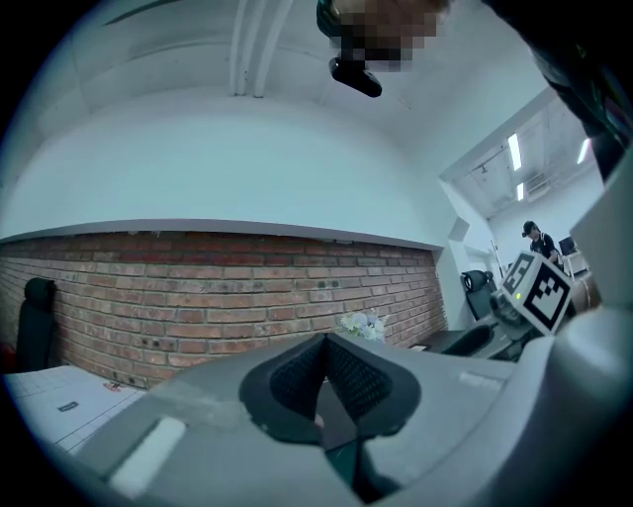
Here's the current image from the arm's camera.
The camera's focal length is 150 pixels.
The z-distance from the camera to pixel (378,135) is 1.382 metres.
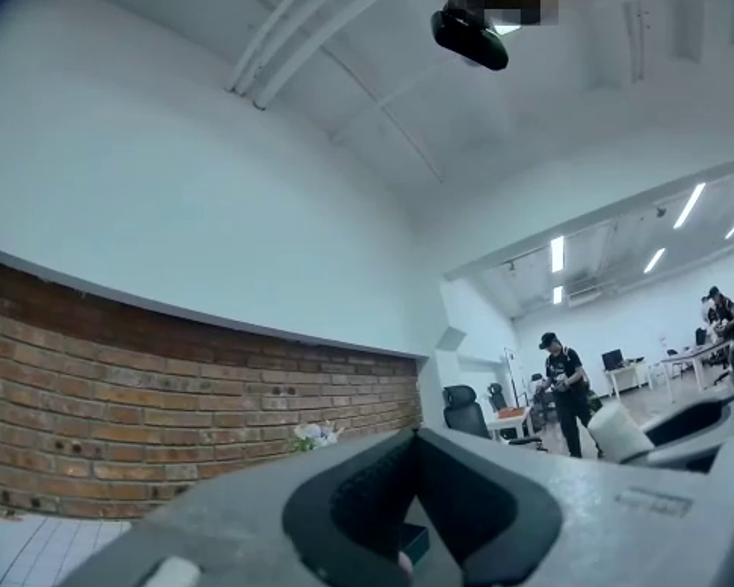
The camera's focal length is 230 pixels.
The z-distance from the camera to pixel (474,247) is 1.696 metres.
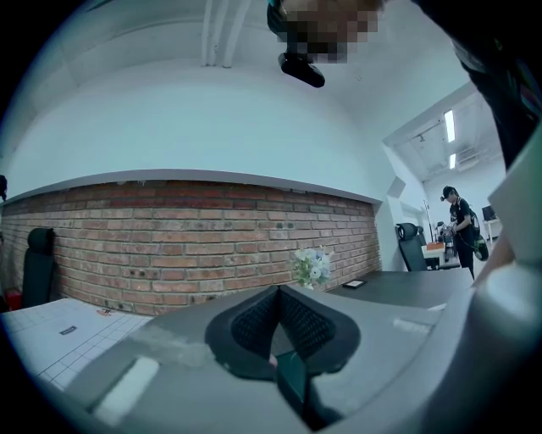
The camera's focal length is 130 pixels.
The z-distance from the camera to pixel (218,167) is 0.523 metres.
